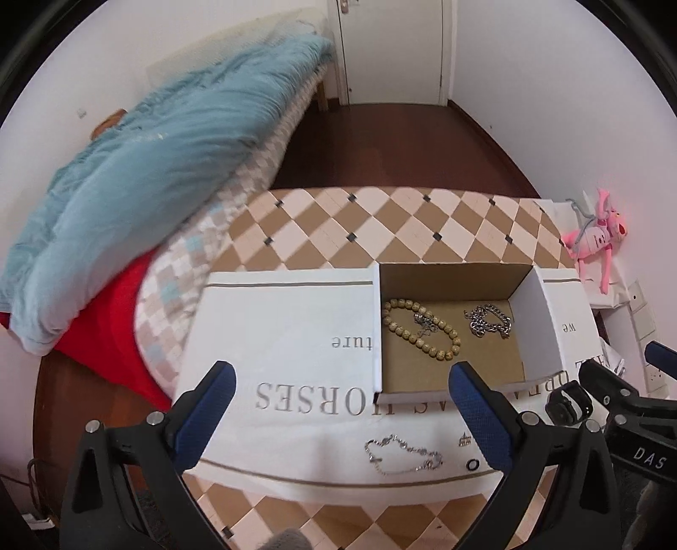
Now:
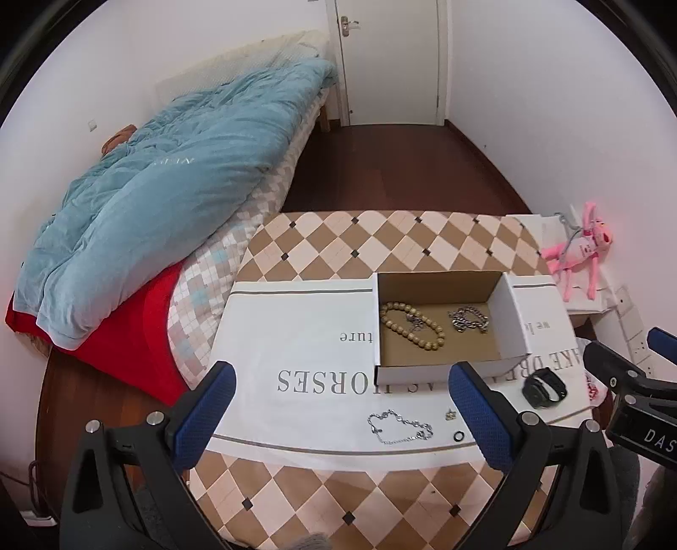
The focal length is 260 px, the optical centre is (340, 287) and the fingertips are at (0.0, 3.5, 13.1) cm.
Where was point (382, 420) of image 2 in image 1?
[383, 448]
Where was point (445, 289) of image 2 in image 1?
[462, 284]
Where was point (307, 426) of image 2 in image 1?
[292, 451]
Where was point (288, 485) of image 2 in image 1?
[271, 517]
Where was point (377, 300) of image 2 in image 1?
[379, 296]
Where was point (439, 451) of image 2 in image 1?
[448, 482]
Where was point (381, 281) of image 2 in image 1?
[384, 273]
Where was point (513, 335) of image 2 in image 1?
[542, 343]
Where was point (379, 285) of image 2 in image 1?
[382, 278]
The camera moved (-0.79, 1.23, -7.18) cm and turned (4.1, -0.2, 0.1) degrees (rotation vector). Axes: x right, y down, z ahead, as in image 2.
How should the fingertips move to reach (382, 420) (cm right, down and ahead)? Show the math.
Same point in image 1: (383, 448)
Lens distortion: too large to triangulate
Estimated depth ≈ 27.3 cm
Right of the camera ≈ 4.9 cm
Down from the camera ≈ 15.6 cm
Offset = (right, down, depth) - fingertips = (4.9, 15.6, 27.3) - (0.0, 3.5, 13.1) = (4.9, 12.1, 14.2) cm
Between the fingers? no
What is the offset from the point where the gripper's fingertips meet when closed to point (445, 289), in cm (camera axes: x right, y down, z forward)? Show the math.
Same point in image 1: (462, 284)
Lens distortion: too large to triangulate
Estimated depth ≈ 32.8 cm
Right of the camera ≈ 14.1 cm
Down from the camera ≈ 0.2 cm
Offset = (right, down, depth) - fingertips = (14.1, 0.2, 32.8) - (0.0, 3.5, 13.1) = (14.1, -3.3, 19.7) cm
Between the fingers? no
